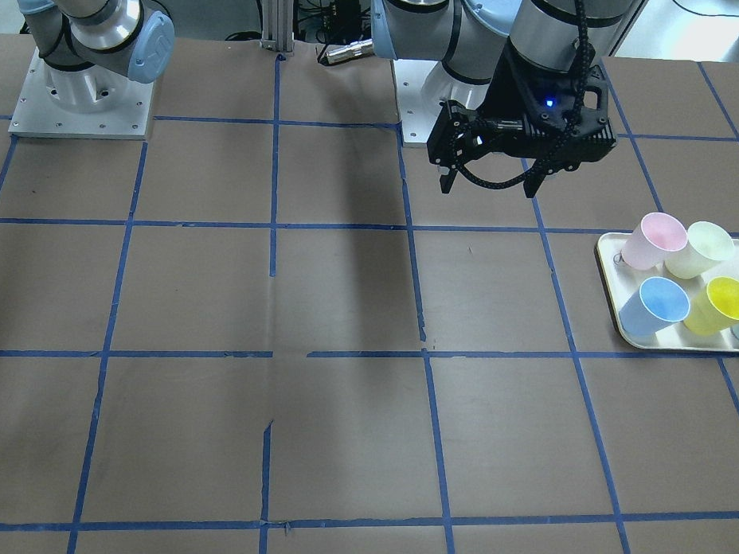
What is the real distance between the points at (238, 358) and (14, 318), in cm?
35.6
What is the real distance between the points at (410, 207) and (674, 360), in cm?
48.6
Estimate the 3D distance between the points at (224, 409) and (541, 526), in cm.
46.1
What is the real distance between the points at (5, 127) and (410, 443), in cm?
92.5
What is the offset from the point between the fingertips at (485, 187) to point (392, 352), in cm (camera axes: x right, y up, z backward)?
-6.5, -21.6, -26.0
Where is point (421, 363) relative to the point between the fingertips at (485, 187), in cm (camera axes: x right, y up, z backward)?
-2.0, -23.3, -25.8
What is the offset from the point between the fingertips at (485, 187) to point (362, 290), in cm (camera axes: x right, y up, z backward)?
-10.7, -12.3, -30.9
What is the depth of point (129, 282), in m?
0.902
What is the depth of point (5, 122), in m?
1.056
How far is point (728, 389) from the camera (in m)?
0.860
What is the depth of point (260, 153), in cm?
104.3
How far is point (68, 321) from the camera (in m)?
0.863
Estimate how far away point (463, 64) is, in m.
1.002
